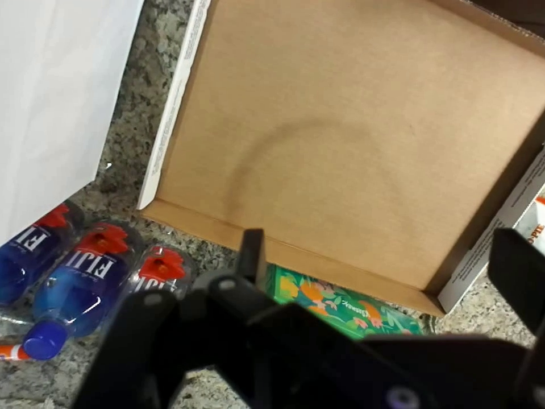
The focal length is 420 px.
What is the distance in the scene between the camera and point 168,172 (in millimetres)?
485

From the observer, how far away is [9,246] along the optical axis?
1.321ft

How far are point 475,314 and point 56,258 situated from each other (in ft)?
1.701

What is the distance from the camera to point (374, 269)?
52.4 cm

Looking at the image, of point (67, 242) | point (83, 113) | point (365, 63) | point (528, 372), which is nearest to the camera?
point (528, 372)

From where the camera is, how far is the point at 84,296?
408 millimetres

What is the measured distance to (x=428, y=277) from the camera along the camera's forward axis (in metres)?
0.526

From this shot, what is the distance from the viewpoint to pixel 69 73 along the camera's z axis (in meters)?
0.329

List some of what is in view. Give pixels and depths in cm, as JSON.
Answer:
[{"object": "cardboard tray", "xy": [173, 108], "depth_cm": 43.2}]

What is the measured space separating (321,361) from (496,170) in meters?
0.460

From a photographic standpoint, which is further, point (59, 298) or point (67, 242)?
point (67, 242)

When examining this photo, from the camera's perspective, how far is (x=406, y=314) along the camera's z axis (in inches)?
21.53

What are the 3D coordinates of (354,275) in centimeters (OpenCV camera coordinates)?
(10.5, 8.9, 52.1)

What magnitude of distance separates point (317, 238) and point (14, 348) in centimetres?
33.7

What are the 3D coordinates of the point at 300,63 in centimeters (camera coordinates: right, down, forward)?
(2.9, -14.5, 42.7)

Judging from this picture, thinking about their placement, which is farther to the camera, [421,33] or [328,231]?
[328,231]

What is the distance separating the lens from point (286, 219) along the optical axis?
1.644 ft

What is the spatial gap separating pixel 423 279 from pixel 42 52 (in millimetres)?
465
